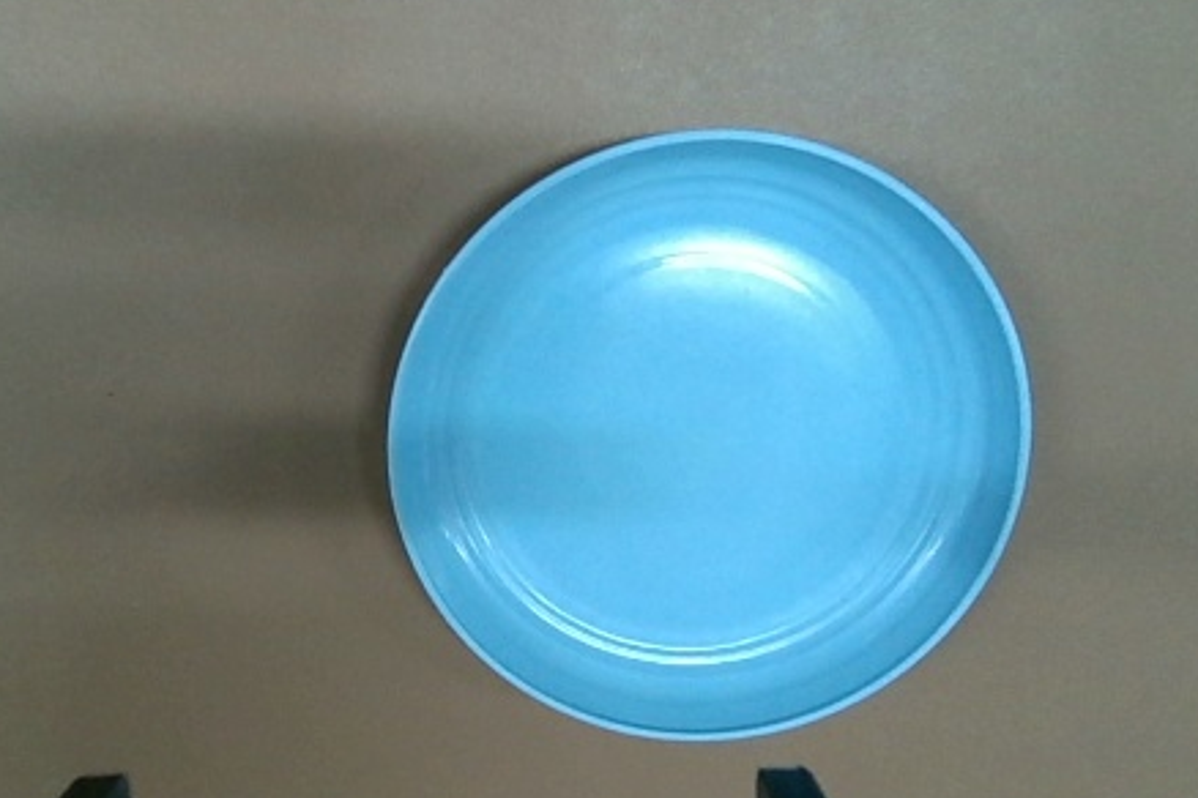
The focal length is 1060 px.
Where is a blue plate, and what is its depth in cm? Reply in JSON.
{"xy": [709, 403], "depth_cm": 34.0}
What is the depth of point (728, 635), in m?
0.36
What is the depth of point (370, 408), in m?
0.35
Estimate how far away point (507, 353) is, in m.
0.34
